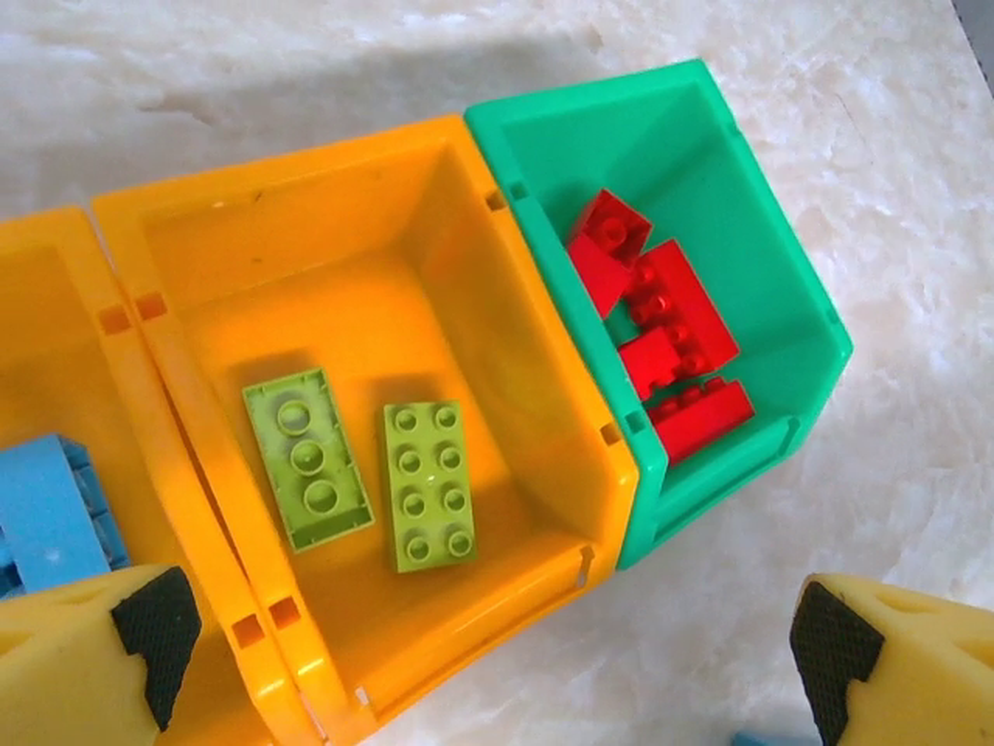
Input: Find the gripper displacement, left-right and up-down in the camera view, that aligns it with the small open-topped orange plastic bin near (x=367, y=260). Answer in inches.
Output: left 2.2 inches, up 0.0 inches
Input: How much do the fingers need to go left or right to get in line with the lime green brick near (x=319, y=490)? Answer in inches.
Output: left 2.6 inches
Input: What is the distance that the fingertips are from the blue lego near (x=59, y=536)? Answer in inches.
Output: approx. 5.3 inches
